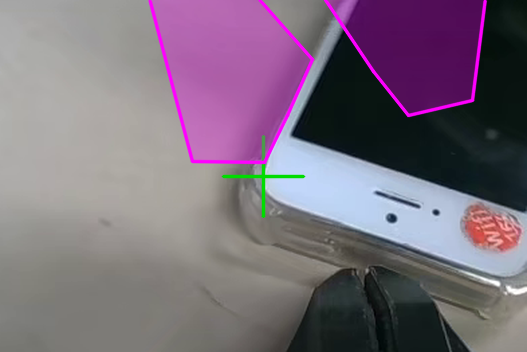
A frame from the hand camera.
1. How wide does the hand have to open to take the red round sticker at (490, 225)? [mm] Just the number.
12
